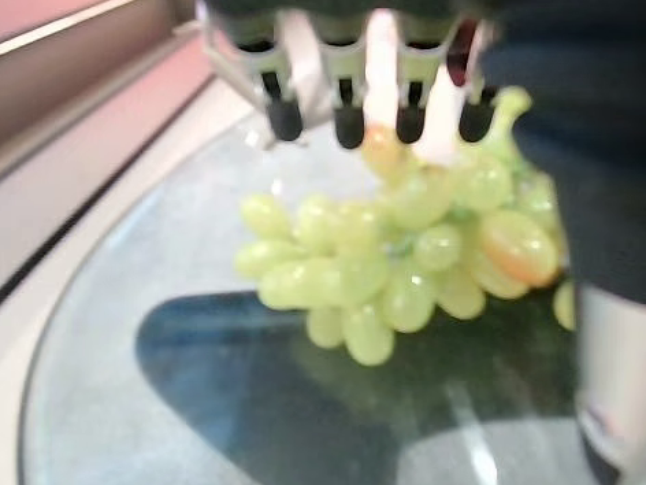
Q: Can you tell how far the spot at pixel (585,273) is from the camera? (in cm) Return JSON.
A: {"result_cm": 6.0}
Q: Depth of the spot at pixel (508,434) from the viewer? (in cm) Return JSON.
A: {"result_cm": 13.1}
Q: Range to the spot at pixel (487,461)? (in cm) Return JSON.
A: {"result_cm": 12.8}
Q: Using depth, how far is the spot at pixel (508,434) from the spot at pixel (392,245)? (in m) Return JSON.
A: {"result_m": 0.073}
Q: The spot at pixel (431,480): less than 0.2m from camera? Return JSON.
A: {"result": true}
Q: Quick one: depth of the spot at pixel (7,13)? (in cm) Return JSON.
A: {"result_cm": 123.4}
